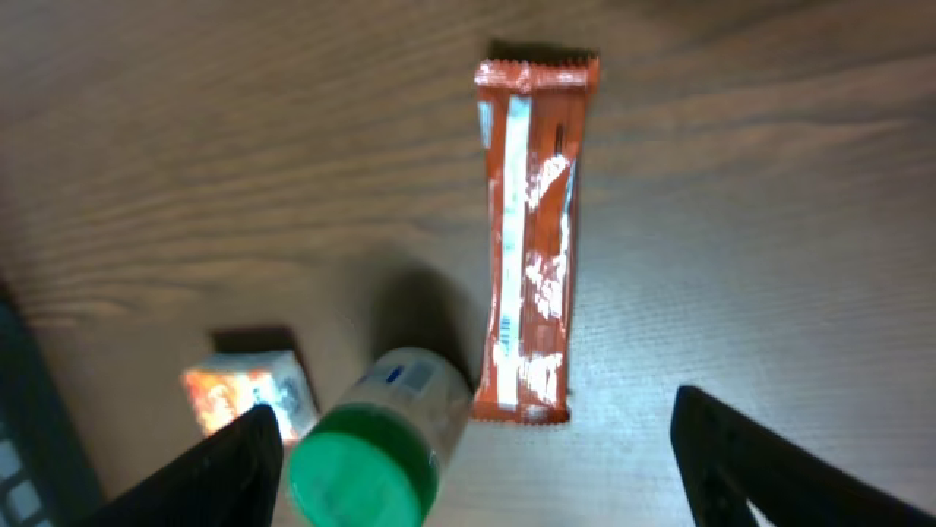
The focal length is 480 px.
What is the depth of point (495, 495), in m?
0.288
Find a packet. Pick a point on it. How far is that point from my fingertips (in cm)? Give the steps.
Where the fingertips would meet: pixel (462, 435), depth: about 9.5 cm
Packet: pixel (534, 95), depth: about 20.7 cm
Forward = object depth - fingertip depth = 20.7 - 9.5 = 11.2 cm
Right of the fingertips: about 3.1 cm
Down from the fingertips: about -10.7 cm
Straight-line distance = sqrt(forward^2 + right^2 + down^2) = sqrt(11.2^2 + 3.1^2 + (-10.7)^2) = 15.8 cm
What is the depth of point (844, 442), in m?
0.217
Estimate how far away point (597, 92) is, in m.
0.207
